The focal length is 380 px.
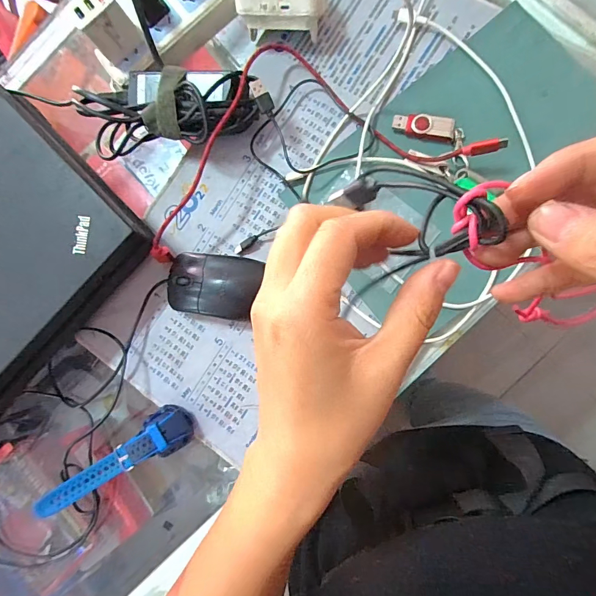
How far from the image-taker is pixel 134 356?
367mm

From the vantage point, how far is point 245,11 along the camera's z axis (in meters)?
0.33

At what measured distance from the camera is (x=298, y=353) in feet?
0.44

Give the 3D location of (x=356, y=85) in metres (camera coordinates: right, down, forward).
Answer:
(0.054, -0.199, 0.351)

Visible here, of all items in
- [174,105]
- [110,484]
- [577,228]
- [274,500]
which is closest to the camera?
[577,228]

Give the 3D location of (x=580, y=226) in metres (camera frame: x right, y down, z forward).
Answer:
(0.095, -0.024, 0.127)

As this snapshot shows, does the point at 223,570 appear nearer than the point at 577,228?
No

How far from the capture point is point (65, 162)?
1.053ft

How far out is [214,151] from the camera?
366 millimetres

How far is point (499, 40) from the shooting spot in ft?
1.09

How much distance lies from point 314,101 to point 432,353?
259 millimetres

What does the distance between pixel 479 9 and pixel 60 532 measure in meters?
0.72

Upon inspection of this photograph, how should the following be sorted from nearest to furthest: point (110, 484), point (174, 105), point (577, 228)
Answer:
point (577, 228)
point (174, 105)
point (110, 484)

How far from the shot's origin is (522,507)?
27.6 centimetres

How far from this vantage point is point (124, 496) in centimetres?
49.0

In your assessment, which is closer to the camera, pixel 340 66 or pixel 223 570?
pixel 223 570

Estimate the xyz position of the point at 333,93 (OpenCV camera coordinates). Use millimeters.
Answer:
(33, -191, 352)

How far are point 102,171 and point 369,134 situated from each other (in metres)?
0.42

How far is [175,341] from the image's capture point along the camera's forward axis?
36.7cm

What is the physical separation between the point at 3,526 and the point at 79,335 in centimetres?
24.9

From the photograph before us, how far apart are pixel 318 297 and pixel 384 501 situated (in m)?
0.25

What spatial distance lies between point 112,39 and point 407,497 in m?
0.47

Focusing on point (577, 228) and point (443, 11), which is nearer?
point (577, 228)
